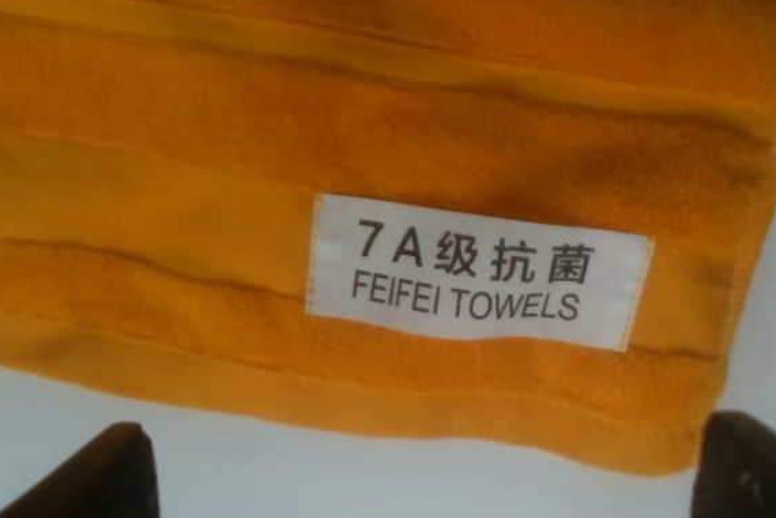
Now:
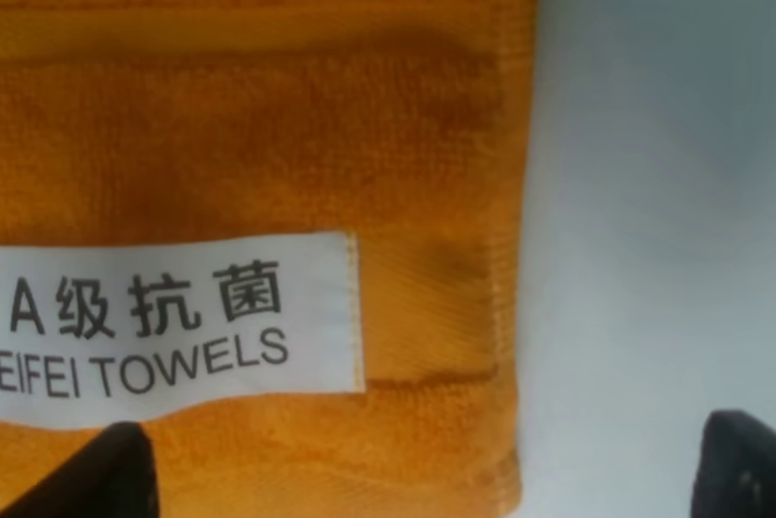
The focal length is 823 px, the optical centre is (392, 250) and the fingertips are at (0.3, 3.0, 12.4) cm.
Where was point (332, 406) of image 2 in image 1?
[597, 358]
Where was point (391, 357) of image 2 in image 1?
[651, 331]
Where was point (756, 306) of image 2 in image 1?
out of view
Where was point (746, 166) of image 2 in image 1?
out of view
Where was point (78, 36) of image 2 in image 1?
[488, 78]
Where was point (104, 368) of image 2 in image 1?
[460, 296]
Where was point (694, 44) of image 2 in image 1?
out of view
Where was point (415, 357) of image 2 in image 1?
[669, 334]
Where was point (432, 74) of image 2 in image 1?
[729, 146]
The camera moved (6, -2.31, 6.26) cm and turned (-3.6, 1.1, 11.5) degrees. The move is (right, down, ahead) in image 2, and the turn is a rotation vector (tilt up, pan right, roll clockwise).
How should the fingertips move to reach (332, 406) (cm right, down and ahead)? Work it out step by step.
Same point in image 1: (597, 358)
Lens distortion: small
Without the rotation = (597, 358) rotated by (3.6, -1.1, -11.5) degrees = (592, 265)
Parallax in x = 592 − 332 = 260 px
Pixels from centre = 592 − 392 = 200 px
Depth = (focal length × move right − pixels from centre × move ahead) ÷ parallax = (823 × 6 − 200 × 6.26) ÷ 260 = (4938 − 1252) ÷ 260 = 3686 ÷ 260 = 14.2 cm
Right of the camera = (x − centre x) × depth ÷ focal length = (332 − 392) × 14.2 ÷ 823 = -1.0 cm
Down from the camera = (y − centre y) × depth ÷ focal length = (406 − 250) × 14.2 ÷ 823 = 2.7 cm
From the fingertips = (right, down, depth) − fingertips = (-1.0, 2.7, 14.2) − (0.3, 3.0, 12.4) = (-1.3, -0.3, 1.8) cm
Between the fingers? no
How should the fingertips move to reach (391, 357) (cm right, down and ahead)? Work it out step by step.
Same point in image 1: (651, 331)
Lens distortion: small
Without the rotation = (651, 331) rotated by (3.6, -1.1, -11.5) degrees = (639, 228)
Parallax in x = 639 − 391 = 248 px
Pixels from centre = 639 − 392 = 247 px
Depth = (focal length × move right − pixels from centre × move ahead) ÷ parallax = (823 × 6 − 247 × 6.26) ÷ 248 = (4938 − 1546.22) ÷ 248 = 3391.78 ÷ 248 = 13.7 cm
Right of the camera = (x − centre x) × depth ÷ focal length = (391 − 392) × 13.7 ÷ 823 = 0.0 cm
Down from the camera = (y − centre y) × depth ÷ focal length = (357 − 250) × 13.7 ÷ 823 = 1.8 cm
From the fingertips = (right, down, depth) − fingertips = (0.0, 1.8, 13.7) − (0.3, 3.0, 12.4) = (-0.3, -1.2, 1.3) cm
Between the fingers? no
